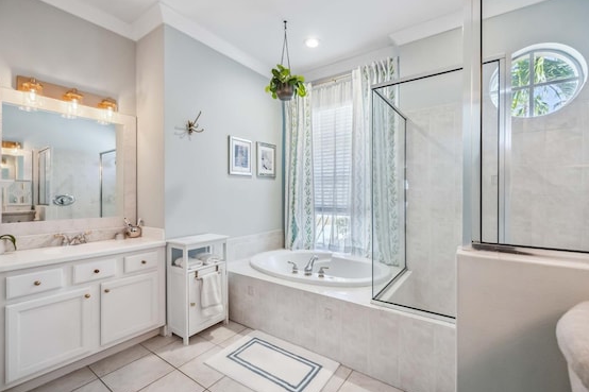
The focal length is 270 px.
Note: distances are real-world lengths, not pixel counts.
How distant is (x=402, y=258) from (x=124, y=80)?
316cm

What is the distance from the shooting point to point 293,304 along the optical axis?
2.28 metres

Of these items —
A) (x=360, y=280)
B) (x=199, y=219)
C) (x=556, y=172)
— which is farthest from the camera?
(x=199, y=219)

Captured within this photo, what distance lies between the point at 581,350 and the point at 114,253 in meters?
2.54

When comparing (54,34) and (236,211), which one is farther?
(236,211)

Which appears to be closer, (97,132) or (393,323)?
(393,323)

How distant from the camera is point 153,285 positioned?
2378 mm

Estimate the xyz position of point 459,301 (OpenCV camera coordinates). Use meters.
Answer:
(0.64, 0.40, 1.04)

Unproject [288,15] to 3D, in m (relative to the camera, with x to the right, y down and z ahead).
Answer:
(-0.05, -1.69, 2.51)

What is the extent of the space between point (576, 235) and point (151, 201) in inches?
117

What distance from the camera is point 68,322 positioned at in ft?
6.31

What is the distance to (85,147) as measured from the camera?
2507 mm

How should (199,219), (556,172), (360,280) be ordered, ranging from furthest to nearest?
(199,219) → (360,280) → (556,172)

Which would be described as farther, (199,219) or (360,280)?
(199,219)

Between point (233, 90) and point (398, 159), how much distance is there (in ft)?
6.55

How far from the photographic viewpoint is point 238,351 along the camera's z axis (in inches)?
86.6

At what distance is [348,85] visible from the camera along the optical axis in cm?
324

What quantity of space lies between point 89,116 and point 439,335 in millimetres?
3240

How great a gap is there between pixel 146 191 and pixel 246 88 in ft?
5.41

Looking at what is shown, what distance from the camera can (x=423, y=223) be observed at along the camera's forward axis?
243 centimetres

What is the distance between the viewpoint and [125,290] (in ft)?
7.24

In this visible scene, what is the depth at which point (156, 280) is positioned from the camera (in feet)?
7.90

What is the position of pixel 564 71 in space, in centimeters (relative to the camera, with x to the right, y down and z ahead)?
(149, -69, 145)
